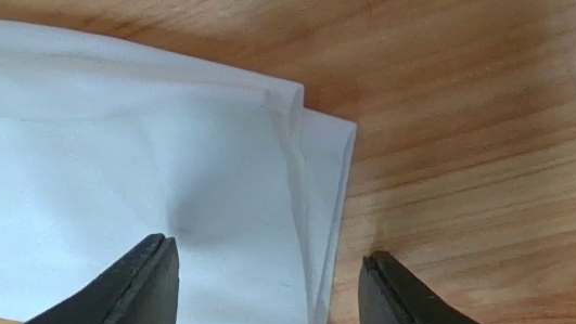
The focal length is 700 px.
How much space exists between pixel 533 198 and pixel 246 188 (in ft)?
0.186

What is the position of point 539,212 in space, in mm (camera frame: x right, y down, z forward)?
(49, 10, 138)

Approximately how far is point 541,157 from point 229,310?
7.9 cm

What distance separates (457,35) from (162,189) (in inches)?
2.71

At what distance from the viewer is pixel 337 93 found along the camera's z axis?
13.4cm

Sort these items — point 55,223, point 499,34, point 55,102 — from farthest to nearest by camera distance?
point 55,223, point 55,102, point 499,34

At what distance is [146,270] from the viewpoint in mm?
124

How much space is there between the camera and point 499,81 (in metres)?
0.126

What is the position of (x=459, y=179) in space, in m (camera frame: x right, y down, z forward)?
(0.033, 0.003, 0.138)

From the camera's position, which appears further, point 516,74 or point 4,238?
point 4,238

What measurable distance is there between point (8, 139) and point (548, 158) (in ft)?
0.370

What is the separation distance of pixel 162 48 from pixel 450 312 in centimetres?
7.4

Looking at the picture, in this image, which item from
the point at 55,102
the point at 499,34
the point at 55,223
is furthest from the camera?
the point at 55,223

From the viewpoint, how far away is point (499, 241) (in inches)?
5.65

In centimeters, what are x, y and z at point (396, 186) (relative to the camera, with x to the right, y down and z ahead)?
(2.2, 0.5, 14.2)

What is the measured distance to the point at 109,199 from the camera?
0.157 metres

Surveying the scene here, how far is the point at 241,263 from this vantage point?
0.515 feet

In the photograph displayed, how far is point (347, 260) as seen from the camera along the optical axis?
155 millimetres

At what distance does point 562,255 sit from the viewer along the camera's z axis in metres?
0.142

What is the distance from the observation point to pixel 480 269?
5.84 inches

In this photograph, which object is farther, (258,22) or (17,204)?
(17,204)

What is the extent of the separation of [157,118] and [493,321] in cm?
8.5
